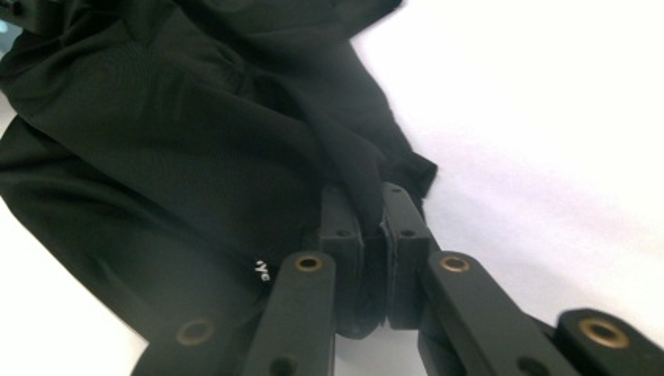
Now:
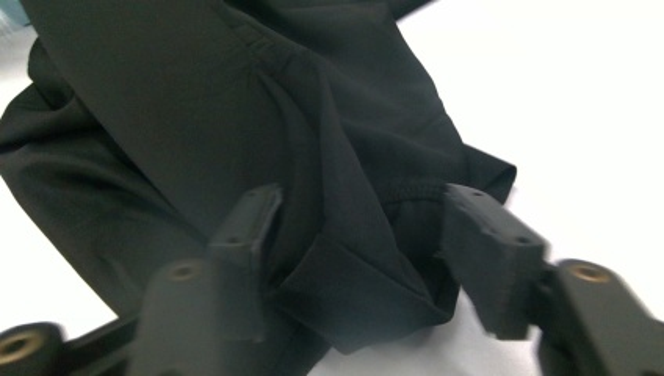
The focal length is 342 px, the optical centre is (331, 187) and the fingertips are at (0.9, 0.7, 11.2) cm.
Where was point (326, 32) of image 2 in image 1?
[283, 51]
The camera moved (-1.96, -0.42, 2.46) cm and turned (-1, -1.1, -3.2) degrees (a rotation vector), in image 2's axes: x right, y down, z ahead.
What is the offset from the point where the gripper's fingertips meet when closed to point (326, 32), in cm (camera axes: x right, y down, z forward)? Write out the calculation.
Same point in image 1: (283, 51)
Lens distortion: small
With the camera's turn undone = (283, 51) rotated by (1, 1.1, 3.2) degrees = (297, 42)
Parallax in x = 297 - 326 = -29 px
Pixels from centre = 297 - 331 = -34 px
Depth = (focal length * move right - pixels from centre * move ahead) / parallax = (342 * (-1.96) - (-34) * 2.46) / (-29) = (-670.32 - (-83.64)) / (-29) = -586.68 / (-29) = 20.2 cm
Right of the camera = (x - centre x) * depth / focal length = (326 - 331) * 20.2 / 342 = -0.3 cm
Down from the camera = (y - centre y) * depth / focal length = (32 - 187) * 20.2 / 342 = -9.2 cm
Offset = (right, down, depth) - fingertips = (-0.3, -9.2, 20.2) - (0.9, 0.7, 11.2) = (-1.2, -9.9, 9.0) cm
Between the fingers? no
